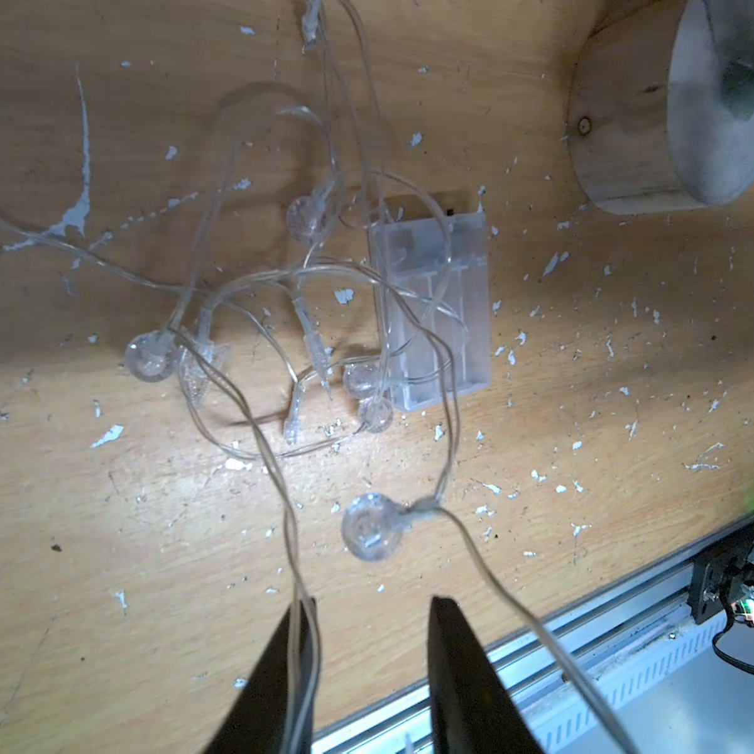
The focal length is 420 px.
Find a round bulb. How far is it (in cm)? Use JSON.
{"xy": [152, 349], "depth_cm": 15.8}
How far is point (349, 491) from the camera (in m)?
0.211
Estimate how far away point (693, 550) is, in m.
0.382
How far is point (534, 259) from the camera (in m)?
0.227
